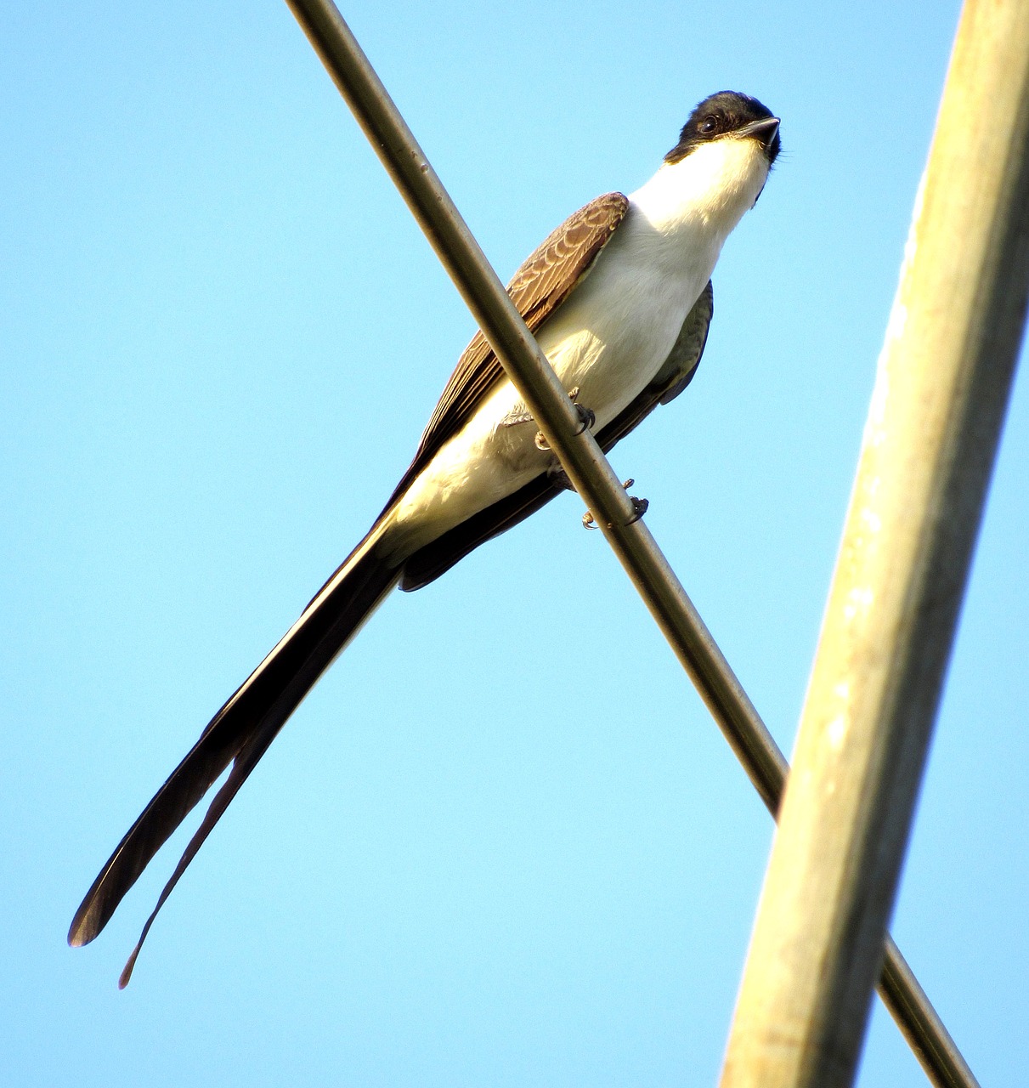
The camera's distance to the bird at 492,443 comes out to 22.4 in.
